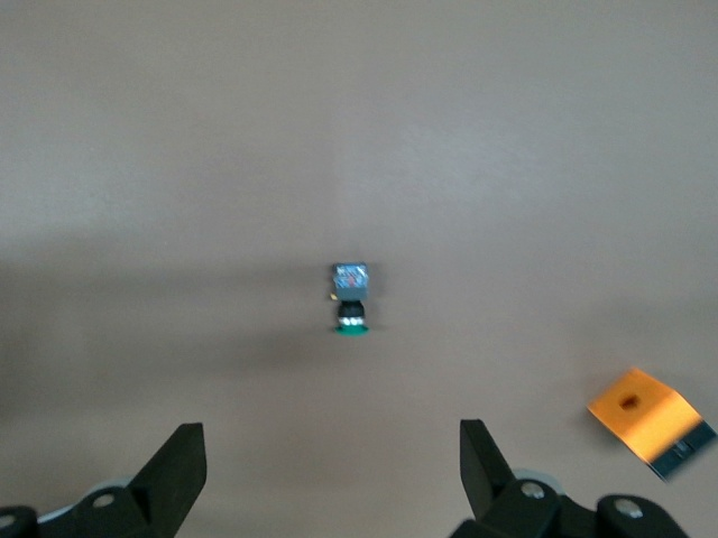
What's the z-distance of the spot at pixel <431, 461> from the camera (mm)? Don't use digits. Five hundred fourteen millimetres
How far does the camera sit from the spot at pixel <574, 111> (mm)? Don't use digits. Four hundred fifty-four millimetres
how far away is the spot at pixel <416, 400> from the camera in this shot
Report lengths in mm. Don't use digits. Five hundred three millimetres
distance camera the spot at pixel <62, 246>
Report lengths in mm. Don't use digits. Four hundred eighty-eight millimetres
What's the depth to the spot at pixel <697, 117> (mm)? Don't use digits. Four hundred fifty-one millimetres
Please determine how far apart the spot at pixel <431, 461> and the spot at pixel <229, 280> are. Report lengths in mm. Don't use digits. Three hundred seventeen millimetres
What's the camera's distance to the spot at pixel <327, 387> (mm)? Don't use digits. Five hundred four millimetres
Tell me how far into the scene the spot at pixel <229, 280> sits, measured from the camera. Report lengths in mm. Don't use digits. Four hundred eighty-nine millimetres
